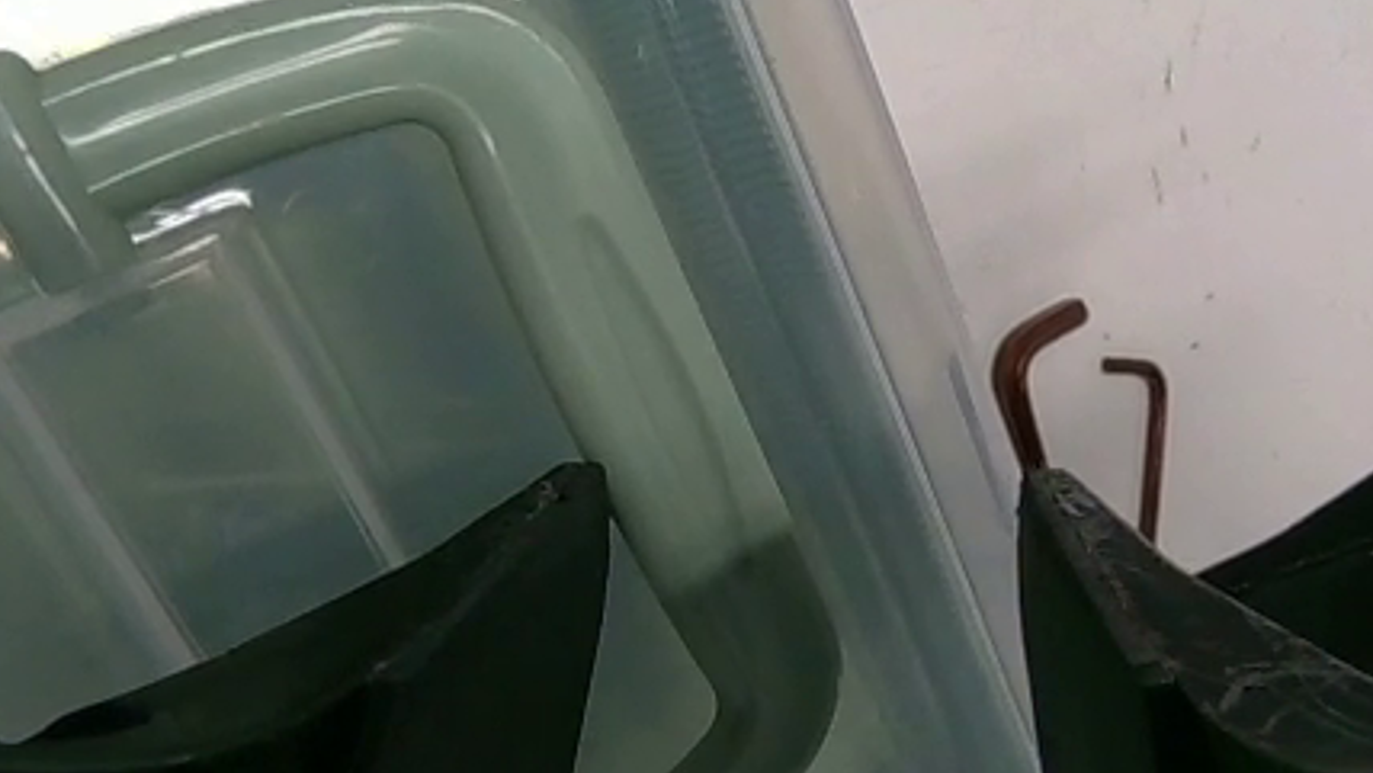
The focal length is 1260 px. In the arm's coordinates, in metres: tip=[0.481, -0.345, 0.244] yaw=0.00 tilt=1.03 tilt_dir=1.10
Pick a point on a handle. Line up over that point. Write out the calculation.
Handle: at (267, 107)
Going straight down, the gripper lands at: (757, 484)
Error right in the picture ≈ -0.056 m
Error up in the picture ≈ 0.042 m
Picture right, in the arm's axes = (cos(yaw), sin(yaw)) = (cos(0.00), sin(0.00)) = (1.000, 0.000)
Picture up, in the arm's axes = (-sin(yaw), cos(yaw)) = (0.000, 1.000)
Move = error right * picture right + error up * picture up = -0.056 * (1.000, 0.000) + 0.042 * (0.000, 1.000) = (-0.056, 0.042) m
New position = tip + move = (0.481, -0.345) + (-0.056, 0.042) = (0.425, -0.303) m
Length of the move = sqrt((-0.056)^2 + 0.042^2) = 0.070 m
Already lined up (within 0.02 m)? 0.070 >= 0.02, so no
